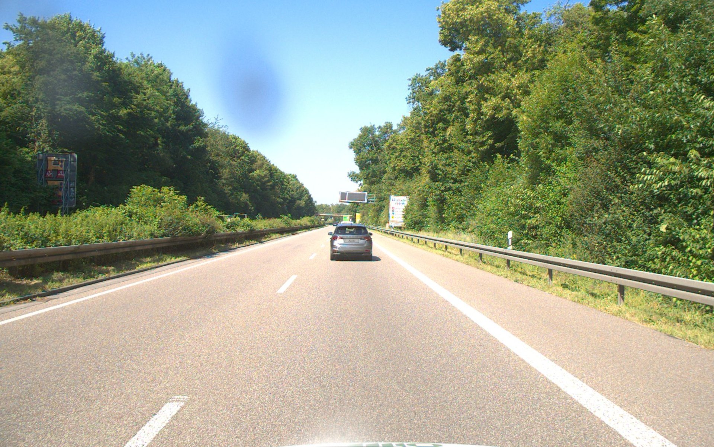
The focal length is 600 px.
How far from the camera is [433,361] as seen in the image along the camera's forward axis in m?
6.76

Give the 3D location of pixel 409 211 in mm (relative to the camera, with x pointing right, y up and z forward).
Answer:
(4878, 802, 62819)

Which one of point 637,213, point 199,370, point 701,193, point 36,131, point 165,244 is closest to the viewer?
point 199,370

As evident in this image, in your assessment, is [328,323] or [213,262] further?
[213,262]

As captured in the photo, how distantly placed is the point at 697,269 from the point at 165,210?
61.1 feet

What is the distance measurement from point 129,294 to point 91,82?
47269mm

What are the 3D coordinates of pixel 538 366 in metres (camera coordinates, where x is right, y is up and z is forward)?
(1.94, -1.54, 6.63)

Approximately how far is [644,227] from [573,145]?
24.6 feet

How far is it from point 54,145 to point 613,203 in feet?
168

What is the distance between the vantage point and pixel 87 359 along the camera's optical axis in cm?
668

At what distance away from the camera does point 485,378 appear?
19.7ft

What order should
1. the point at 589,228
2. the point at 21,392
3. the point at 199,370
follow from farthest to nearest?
the point at 589,228 > the point at 199,370 > the point at 21,392

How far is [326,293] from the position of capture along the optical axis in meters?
13.1

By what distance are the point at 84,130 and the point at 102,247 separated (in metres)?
40.2

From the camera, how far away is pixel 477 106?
40883 mm

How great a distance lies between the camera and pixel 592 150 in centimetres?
1873

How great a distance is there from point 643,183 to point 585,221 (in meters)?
2.78

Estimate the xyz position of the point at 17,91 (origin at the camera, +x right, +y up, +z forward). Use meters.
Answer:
(-30.70, 10.87, 53.34)

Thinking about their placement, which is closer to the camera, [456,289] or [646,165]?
[456,289]

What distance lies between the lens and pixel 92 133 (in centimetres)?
5130

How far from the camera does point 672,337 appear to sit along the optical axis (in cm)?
837

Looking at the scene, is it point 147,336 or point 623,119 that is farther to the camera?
point 623,119

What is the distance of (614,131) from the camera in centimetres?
1548
